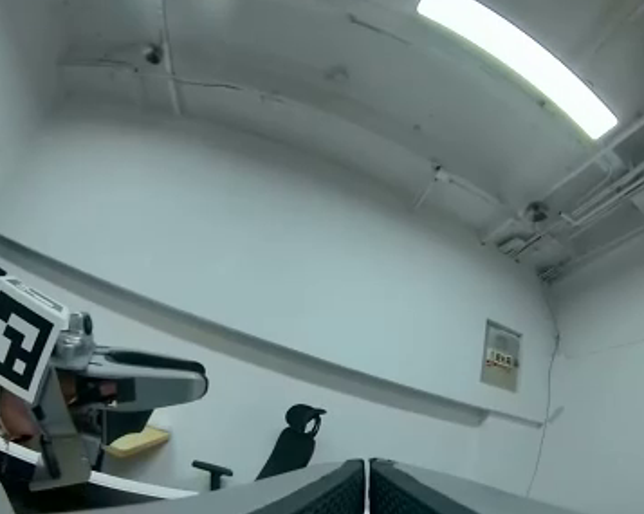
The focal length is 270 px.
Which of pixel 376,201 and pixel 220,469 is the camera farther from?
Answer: pixel 376,201
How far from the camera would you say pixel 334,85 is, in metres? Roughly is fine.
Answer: 2.1 metres
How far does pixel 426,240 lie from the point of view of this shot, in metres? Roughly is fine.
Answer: 2.3 metres
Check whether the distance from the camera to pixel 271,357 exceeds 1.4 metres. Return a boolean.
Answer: true
